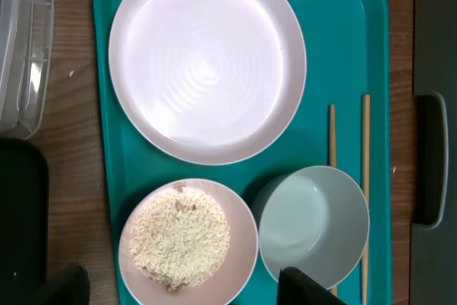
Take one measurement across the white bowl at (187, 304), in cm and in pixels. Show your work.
True span ≈ 12.2 cm
Edge pixels: (137, 300), (240, 197)
Span in pixels = √((240 - 137)² + (300 - 197)²) = 146 px
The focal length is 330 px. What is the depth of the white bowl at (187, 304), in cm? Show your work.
Depth = focal length · true span / span in pixels = 330 · 12.2 / 146 = 27.6 cm
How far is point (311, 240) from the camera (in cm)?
34.9
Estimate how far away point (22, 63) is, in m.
0.268
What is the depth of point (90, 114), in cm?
28.8
